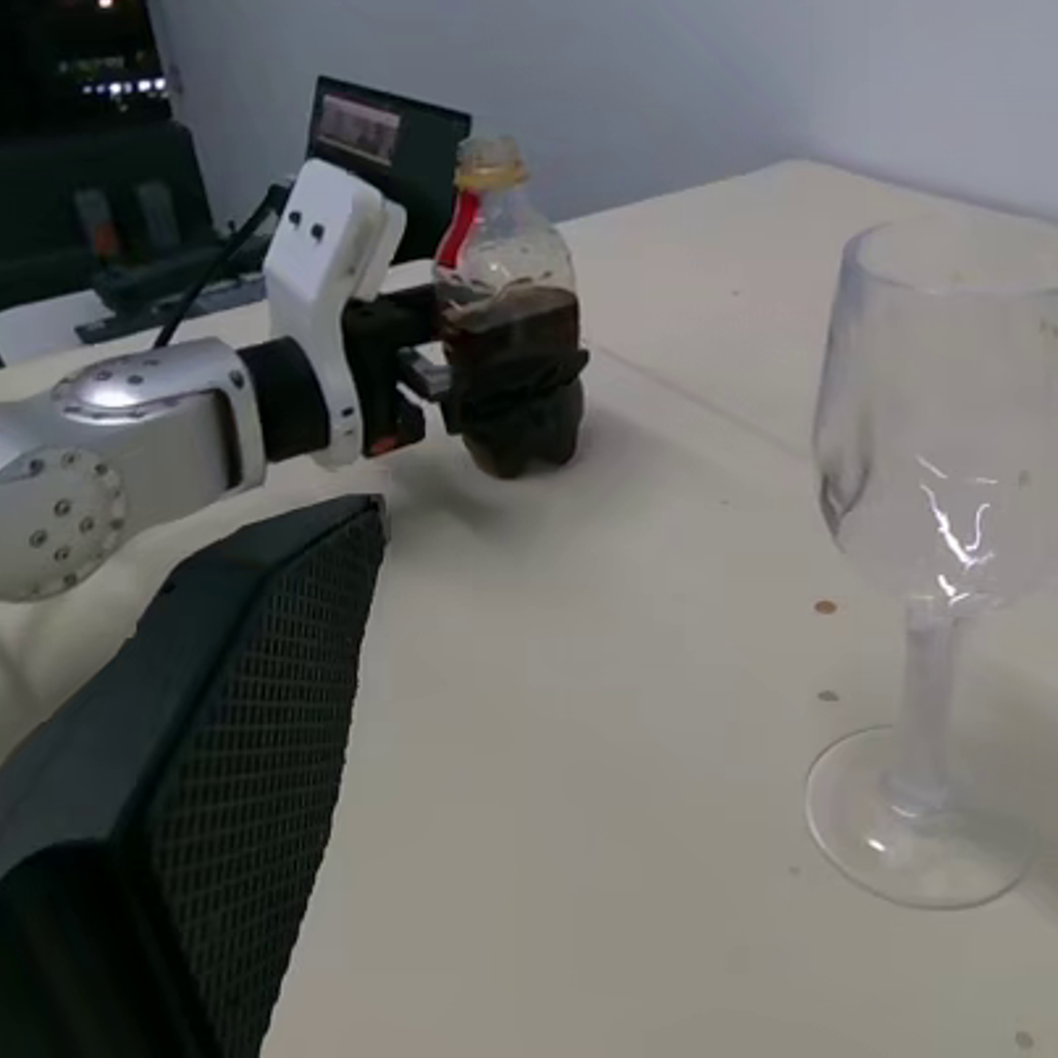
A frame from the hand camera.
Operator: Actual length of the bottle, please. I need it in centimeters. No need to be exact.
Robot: Around 15 cm long.
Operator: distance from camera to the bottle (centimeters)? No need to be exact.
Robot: That's 44 cm.
